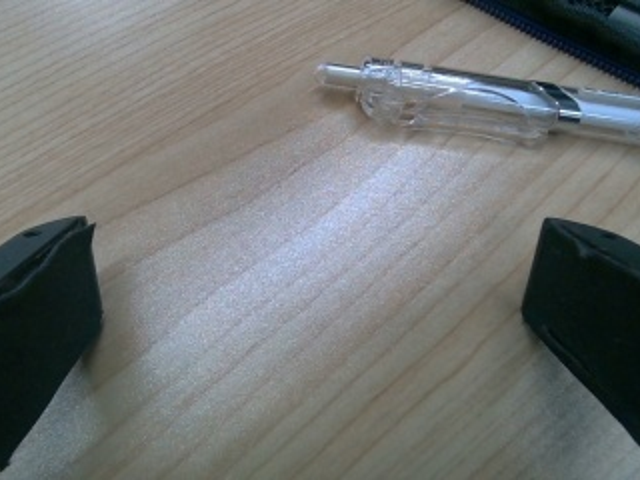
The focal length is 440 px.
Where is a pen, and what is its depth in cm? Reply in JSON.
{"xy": [509, 99], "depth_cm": 11.0}
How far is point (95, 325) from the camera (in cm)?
9.2
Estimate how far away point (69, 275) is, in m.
0.075
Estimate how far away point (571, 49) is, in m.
0.128
